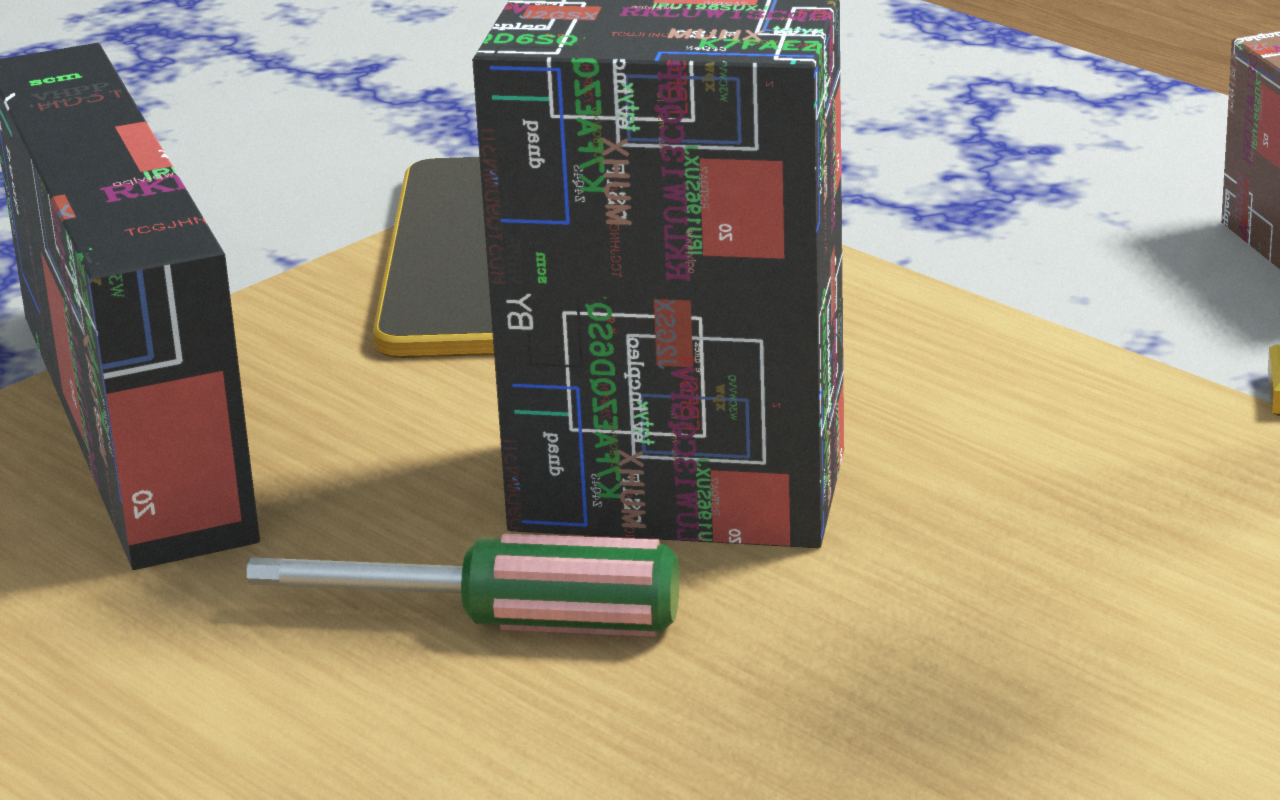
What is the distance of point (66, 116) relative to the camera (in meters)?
0.913

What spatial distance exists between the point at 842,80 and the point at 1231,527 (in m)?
0.378

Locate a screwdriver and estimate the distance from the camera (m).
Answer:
(521, 582), 0.799 m

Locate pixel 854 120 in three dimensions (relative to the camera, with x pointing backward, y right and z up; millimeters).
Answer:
(-1135, 85, 110)

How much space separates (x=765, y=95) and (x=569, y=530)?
6.08 inches

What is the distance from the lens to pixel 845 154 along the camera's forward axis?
3.627 ft

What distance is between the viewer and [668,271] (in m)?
0.811

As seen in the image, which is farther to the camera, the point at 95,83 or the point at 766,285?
the point at 95,83

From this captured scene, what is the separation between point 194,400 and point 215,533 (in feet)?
0.148

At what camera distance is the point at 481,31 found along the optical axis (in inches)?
48.83

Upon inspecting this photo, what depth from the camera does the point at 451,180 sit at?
1077 mm

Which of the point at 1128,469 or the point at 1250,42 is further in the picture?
the point at 1250,42

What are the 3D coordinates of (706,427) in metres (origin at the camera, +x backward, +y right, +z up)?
(-0.833, 0.019, -0.008)

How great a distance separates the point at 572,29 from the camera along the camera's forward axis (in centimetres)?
80.6

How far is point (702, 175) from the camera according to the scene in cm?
79.6

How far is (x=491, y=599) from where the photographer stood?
80.1 centimetres

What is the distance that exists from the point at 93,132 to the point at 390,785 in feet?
0.854
